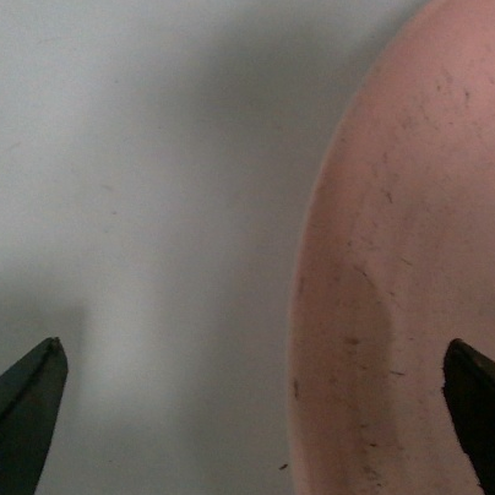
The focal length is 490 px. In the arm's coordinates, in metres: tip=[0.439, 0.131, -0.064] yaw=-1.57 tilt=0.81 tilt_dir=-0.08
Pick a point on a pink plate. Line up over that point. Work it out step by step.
Pink plate: at (449, 226)
Where the gripper would land: (230, 348)
Gap right in the image ≈ 0.053 m
Gap up in the image ≈ 0.029 m
Image right, in the arm's axes = (cos(yaw), sin(yaw)) = (cos(-1.57), sin(-1.57)) = (0.001, -1.000)
Image up, in the arm's axes = (-sin(yaw), cos(yaw)) = (1.000, 0.001)
Move = gap right · image right + gap up · image up = 0.053 · (0.001, -1.000) + 0.029 · (1.000, 0.001) = (0.029, -0.053) m
Target = tip + move = (0.439, 0.131) + (0.029, -0.053) = (0.468, 0.078) m
Distance to move = √(0.029² + (-0.053)²) = 0.060 m
Lined up before moving (within 0.02 m)? 0.060 ≥ 0.02, so no
